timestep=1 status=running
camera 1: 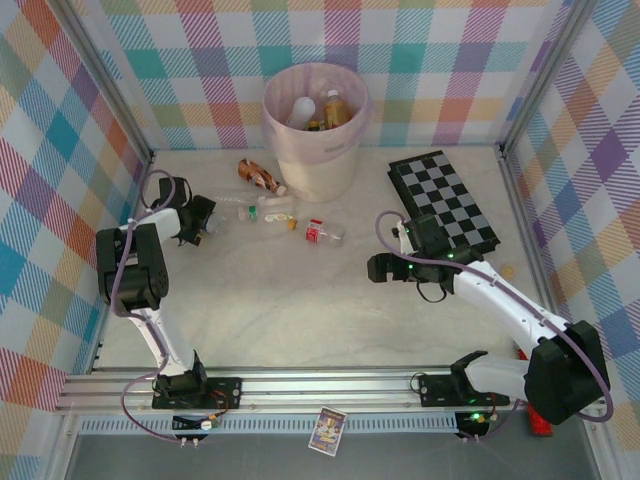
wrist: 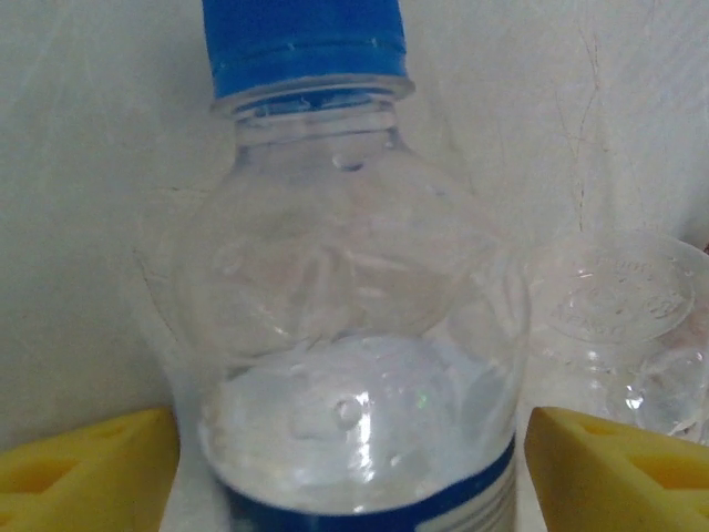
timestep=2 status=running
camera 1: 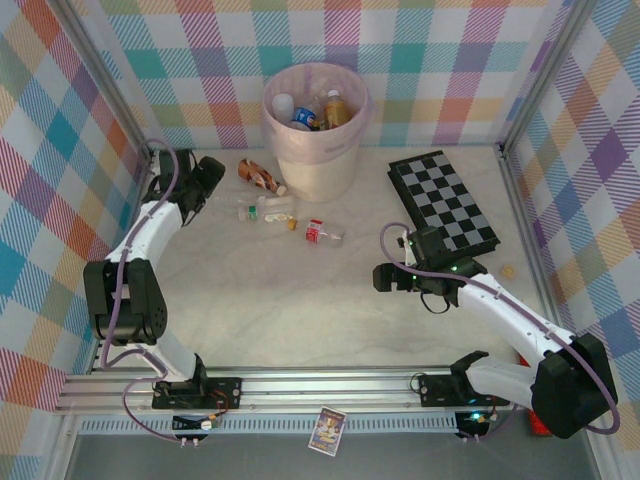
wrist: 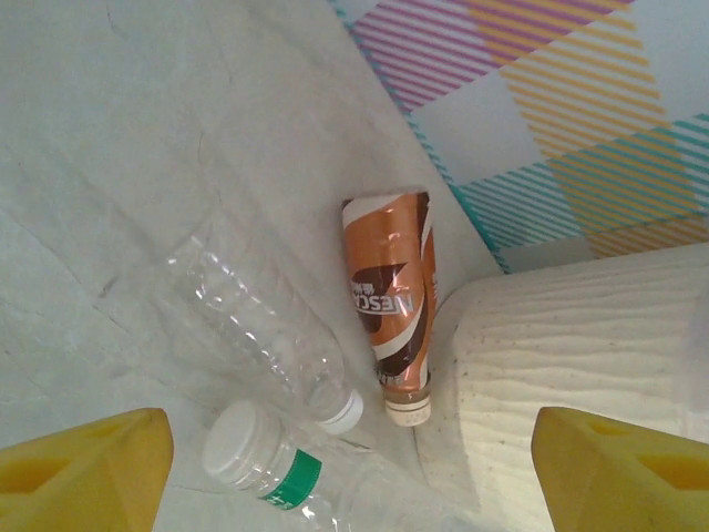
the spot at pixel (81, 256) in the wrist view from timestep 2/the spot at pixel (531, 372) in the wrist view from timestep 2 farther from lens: spot at pixel (531, 372) in the wrist view from timestep 2
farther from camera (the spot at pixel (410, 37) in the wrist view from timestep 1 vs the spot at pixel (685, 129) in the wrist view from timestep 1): spot at pixel (685, 129) in the wrist view from timestep 1
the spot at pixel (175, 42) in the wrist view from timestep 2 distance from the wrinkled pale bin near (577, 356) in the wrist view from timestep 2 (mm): 292
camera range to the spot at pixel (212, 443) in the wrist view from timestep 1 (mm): 91
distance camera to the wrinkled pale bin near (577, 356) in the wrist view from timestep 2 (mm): 248
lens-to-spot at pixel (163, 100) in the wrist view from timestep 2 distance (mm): 239
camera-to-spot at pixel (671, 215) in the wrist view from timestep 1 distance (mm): 197
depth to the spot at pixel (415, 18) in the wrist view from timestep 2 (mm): 327
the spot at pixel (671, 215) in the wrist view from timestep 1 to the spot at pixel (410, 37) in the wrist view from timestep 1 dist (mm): 165
